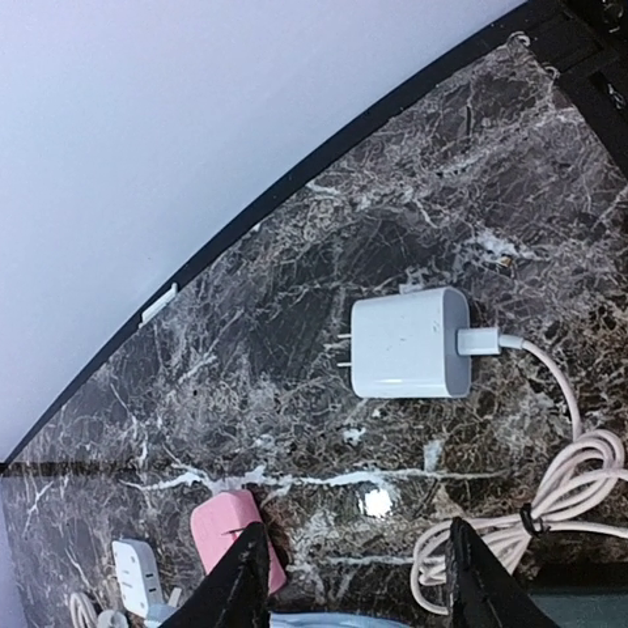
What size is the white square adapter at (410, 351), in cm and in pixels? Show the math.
True size ≈ 4.0 cm
Edge pixels: (410, 293), (410, 397)
Apparent size = 397 - 293 = 104 px
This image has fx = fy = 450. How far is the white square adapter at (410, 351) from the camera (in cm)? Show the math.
Distance = focal length · true size / apparent size = 450 · 4.0 / 104 = 17.3 cm
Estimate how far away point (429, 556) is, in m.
0.17
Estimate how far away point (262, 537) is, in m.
0.09
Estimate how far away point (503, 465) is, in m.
0.17
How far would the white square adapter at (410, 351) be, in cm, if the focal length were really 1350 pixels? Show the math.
Distance = focal length · true size / apparent size = 1350 · 4.0 / 104 = 51.9 cm
